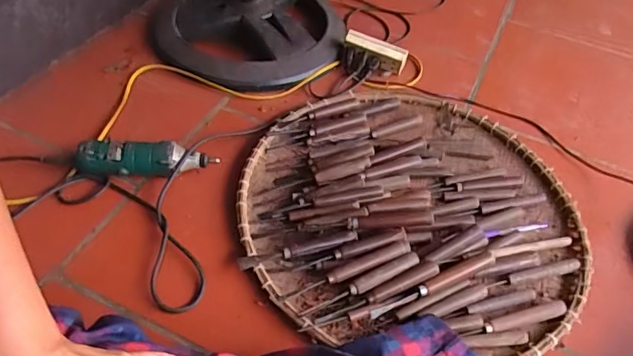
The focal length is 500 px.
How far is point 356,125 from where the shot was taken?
0.884m

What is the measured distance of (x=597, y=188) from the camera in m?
0.839

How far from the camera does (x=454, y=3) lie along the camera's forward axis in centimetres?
126.0

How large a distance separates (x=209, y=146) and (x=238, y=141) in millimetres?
52

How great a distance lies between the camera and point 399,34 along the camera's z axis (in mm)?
1156

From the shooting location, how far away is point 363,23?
1.169 meters

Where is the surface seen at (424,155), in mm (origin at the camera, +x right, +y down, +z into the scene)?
(183, -38, 853)

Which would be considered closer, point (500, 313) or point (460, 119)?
point (500, 313)

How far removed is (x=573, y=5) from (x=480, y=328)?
1109 millimetres

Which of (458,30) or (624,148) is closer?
(624,148)

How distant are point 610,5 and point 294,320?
4.041 ft

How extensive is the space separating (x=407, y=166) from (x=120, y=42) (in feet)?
2.101

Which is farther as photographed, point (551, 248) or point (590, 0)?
point (590, 0)

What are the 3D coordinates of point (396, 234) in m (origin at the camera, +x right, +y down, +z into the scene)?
(0.112, 0.080, 0.702)

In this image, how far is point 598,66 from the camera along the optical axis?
3.714 feet

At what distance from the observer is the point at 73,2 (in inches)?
36.83

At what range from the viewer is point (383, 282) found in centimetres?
66.5

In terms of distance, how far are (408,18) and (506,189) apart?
56.1cm

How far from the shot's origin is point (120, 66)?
97.8cm

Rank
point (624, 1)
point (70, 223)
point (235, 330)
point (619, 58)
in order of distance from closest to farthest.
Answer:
point (235, 330)
point (70, 223)
point (619, 58)
point (624, 1)

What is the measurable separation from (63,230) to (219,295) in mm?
253

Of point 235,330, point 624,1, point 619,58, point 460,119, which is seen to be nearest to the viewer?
point 235,330

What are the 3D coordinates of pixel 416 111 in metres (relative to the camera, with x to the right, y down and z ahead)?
(0.188, -0.125, 0.949)
